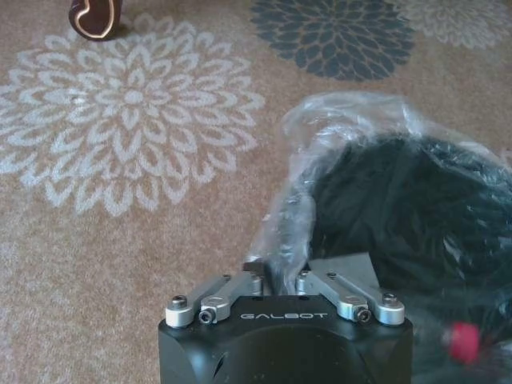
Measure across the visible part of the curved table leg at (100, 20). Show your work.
True span ≈ 8.4 cm
Endpoints: (70, 20), (118, 20)
Span in pixels = 118 − 70 = 48 px
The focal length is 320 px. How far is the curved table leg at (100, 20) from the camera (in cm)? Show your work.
Depth = focal length × true span ÷ span in pixels = 320 × 8.4 ÷ 48 = 56.0 cm
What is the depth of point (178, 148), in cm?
51.0
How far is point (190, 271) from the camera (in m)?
0.425
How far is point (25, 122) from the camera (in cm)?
49.6
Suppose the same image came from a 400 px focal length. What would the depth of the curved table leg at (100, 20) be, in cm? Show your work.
Depth = focal length × true span ÷ span in pixels = 400 × 8.4 ÷ 48 = 70.0 cm
